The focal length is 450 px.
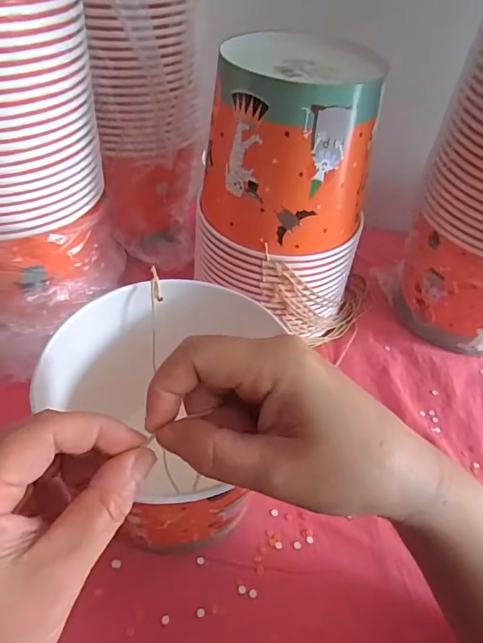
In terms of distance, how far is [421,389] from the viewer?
45.1 cm

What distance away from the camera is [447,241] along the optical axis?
423 mm

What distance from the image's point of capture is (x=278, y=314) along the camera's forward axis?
43.3cm

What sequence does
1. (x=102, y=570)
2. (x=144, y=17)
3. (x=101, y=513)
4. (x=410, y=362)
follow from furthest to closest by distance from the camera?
(x=410, y=362) > (x=144, y=17) > (x=102, y=570) > (x=101, y=513)

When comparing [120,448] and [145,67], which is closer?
[120,448]

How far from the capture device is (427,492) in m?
0.18

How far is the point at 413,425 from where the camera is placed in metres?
0.42

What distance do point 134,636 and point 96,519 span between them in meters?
0.18

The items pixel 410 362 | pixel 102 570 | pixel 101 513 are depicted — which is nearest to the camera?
pixel 101 513

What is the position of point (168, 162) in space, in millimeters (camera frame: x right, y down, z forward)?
(-72, -157, 450)

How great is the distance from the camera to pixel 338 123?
32.9cm

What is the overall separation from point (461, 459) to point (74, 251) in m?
0.38

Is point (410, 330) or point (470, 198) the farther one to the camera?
point (410, 330)

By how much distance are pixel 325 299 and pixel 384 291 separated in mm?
146

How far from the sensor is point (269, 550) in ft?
1.11

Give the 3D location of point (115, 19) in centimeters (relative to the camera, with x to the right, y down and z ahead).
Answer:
(-10.3, -24.6, 37.1)

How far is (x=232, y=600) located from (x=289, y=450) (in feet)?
0.65

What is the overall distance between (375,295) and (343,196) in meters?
0.20

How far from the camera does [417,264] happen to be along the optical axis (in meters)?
0.47

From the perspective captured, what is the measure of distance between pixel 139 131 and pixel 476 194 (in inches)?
12.03

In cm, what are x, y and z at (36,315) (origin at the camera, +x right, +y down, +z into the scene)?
(-18.6, -0.5, 41.4)

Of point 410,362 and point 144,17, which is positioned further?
point 410,362

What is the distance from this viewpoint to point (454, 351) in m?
0.50
